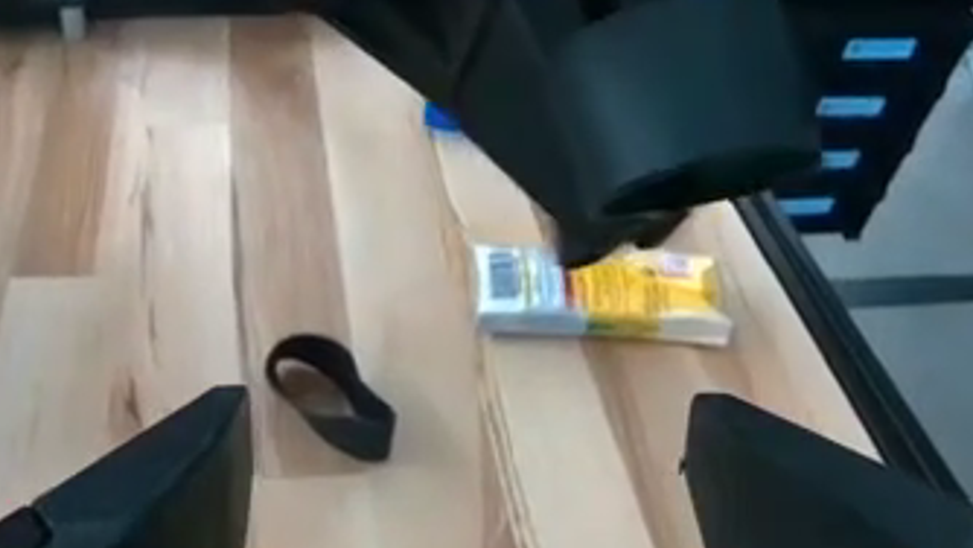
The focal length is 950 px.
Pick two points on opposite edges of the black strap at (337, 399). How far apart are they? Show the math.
Actual size ≈ 5.6 cm
Edges: (283, 340), (388, 453)
Apparent size = √((388 - 283)² + (453 - 340)²) = 154 px
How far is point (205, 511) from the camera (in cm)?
8.8
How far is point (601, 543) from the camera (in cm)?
30.3
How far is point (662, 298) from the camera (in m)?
0.36
